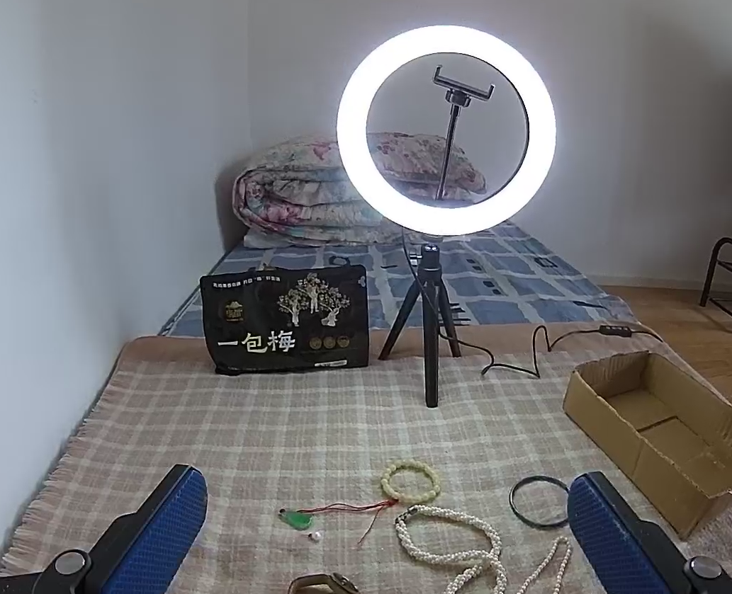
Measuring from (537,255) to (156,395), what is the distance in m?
1.113

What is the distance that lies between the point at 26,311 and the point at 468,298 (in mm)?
811

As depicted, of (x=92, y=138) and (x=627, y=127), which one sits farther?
(x=627, y=127)

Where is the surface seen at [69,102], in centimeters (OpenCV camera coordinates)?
(-41.3, -28.6, 46.4)

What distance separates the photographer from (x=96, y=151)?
0.558m

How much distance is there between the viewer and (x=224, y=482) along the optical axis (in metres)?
0.414

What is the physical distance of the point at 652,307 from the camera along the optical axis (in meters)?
1.675

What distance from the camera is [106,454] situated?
43.6cm

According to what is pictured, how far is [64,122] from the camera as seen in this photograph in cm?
46.3

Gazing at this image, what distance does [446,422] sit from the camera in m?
0.509

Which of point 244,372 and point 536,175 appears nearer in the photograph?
point 536,175

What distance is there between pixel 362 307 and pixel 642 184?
70.85 inches

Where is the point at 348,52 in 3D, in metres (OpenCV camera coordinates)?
(-0.076, -0.959, 1.518)

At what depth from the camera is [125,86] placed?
61.8 centimetres

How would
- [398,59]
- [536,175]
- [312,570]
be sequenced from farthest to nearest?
[536,175] → [398,59] → [312,570]

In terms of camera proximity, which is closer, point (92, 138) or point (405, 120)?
point (92, 138)

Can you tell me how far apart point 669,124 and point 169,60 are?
204.5 cm

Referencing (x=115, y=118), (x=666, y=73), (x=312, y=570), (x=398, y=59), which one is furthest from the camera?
(x=666, y=73)

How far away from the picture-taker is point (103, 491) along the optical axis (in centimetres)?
38.1

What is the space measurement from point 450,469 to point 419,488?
0.144 feet

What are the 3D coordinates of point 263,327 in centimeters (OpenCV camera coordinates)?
(-14.5, 4.1, 60.4)

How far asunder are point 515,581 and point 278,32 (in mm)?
1799

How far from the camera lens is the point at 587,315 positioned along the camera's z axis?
2.732ft
